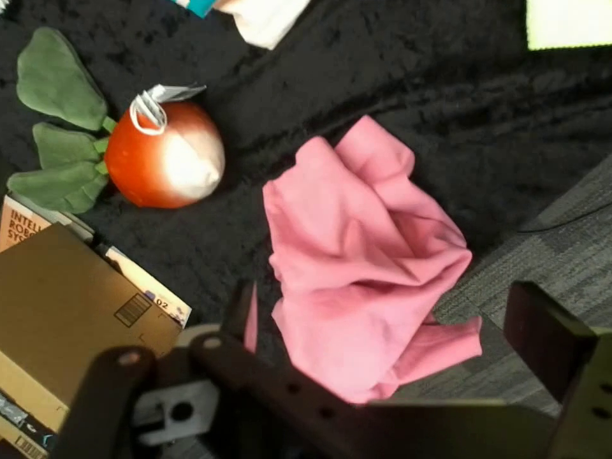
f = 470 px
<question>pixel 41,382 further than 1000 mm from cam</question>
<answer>no</answer>
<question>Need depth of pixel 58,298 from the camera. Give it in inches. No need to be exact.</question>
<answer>31 in</answer>
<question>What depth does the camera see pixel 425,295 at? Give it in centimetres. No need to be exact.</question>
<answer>31 cm</answer>
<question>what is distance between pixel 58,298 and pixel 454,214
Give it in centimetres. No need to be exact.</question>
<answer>70 cm</answer>
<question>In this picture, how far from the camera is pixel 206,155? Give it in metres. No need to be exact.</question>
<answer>0.31 m</answer>
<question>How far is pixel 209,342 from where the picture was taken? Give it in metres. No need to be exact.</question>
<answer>0.11 m</answer>
